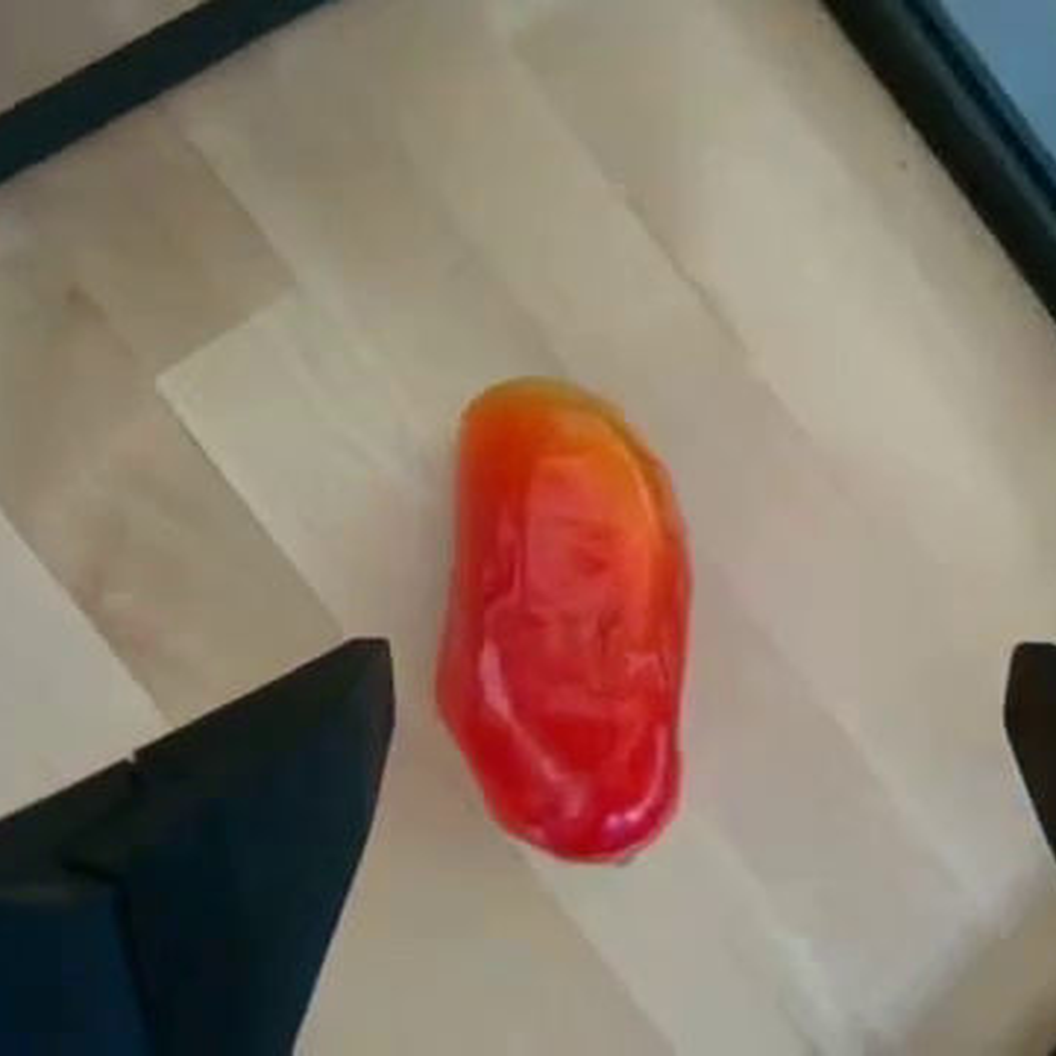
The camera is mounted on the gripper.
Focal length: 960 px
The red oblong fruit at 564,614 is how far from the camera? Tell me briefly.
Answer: Estimated at 22 cm.
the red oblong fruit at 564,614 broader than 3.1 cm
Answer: yes
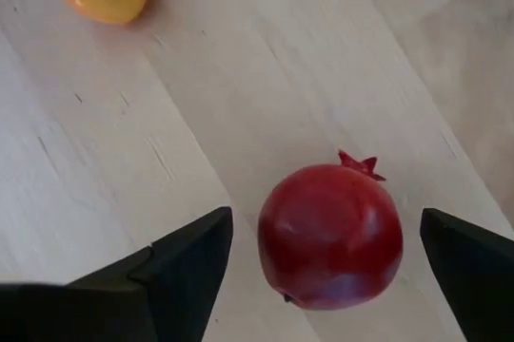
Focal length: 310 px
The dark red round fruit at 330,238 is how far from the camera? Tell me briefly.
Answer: Estimated at 9 cm.
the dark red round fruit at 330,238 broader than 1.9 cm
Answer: yes
